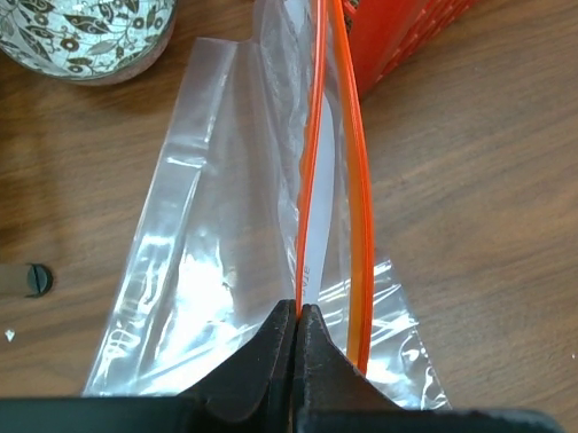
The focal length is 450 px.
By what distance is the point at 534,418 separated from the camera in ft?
0.103

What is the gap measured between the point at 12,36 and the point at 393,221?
27.2 centimetres

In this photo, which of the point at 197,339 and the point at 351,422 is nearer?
the point at 351,422

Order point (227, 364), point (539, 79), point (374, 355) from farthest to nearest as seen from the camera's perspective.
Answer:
point (539, 79) → point (374, 355) → point (227, 364)

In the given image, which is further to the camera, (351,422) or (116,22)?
(116,22)

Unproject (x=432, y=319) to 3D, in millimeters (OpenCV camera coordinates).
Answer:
(104, 74, 312)

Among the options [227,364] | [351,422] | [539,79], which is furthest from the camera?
[539,79]

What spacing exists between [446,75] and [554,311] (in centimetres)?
19.5

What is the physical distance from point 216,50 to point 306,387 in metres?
0.305

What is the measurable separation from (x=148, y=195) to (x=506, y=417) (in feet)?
1.032

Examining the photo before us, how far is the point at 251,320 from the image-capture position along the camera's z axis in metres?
0.311

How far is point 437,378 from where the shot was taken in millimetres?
305

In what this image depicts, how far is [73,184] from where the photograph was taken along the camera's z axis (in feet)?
1.063

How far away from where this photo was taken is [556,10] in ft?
1.128

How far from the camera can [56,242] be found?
0.319 m

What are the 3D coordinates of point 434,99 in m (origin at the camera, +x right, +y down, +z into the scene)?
(0.110, -0.089, 0.333)

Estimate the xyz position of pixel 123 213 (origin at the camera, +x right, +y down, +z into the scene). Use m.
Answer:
(-0.115, -0.002, 0.321)

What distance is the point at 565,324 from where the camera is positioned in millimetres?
311

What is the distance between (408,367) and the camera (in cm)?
30.5

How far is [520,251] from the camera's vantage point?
31.8 cm

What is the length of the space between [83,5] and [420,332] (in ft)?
1.086

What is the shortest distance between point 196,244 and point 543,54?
30.2 cm
